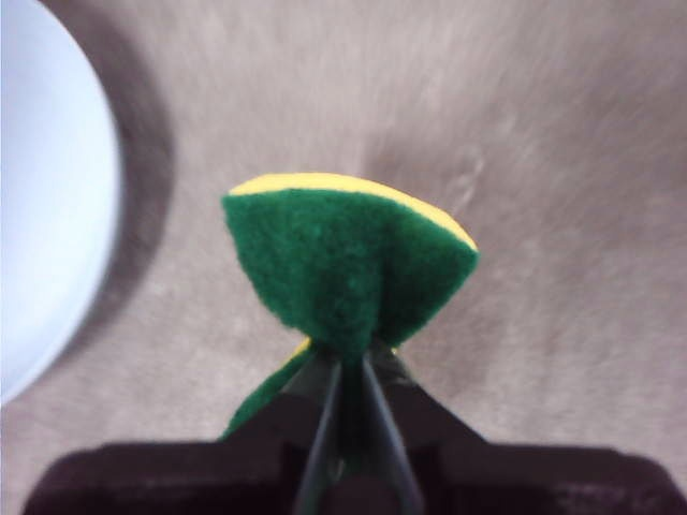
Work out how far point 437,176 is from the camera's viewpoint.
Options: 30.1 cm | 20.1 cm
20.1 cm

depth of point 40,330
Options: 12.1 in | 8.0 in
8.0 in

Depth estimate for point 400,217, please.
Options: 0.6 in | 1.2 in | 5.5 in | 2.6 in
5.5 in

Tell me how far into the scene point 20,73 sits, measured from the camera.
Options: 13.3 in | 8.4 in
8.4 in

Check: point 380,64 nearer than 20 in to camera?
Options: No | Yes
Yes

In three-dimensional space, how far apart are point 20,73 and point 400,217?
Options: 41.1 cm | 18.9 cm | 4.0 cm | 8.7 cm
18.9 cm

